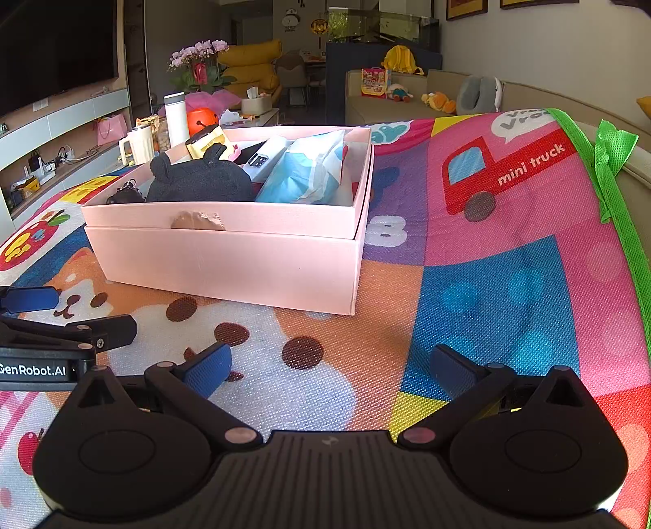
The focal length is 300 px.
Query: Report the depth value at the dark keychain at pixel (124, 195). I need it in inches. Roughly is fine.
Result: It's about 7 inches away.
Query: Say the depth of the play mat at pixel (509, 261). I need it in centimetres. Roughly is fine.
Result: Its depth is about 16 centimetres.
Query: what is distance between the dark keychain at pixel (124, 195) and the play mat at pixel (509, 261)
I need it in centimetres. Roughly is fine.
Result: ~27 centimetres
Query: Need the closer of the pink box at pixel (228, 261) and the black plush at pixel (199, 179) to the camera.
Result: Closer: the pink box
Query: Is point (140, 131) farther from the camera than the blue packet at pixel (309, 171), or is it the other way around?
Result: It's point (140, 131).
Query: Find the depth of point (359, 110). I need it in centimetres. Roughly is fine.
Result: Depth: 141 centimetres.
